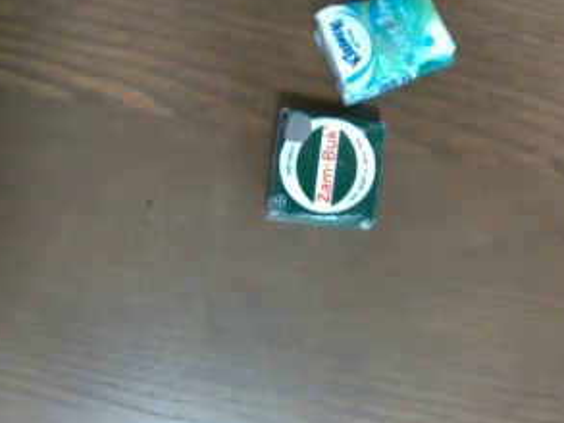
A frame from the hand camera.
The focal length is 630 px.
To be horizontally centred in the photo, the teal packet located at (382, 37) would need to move left.
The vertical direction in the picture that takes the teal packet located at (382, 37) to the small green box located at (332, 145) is down.
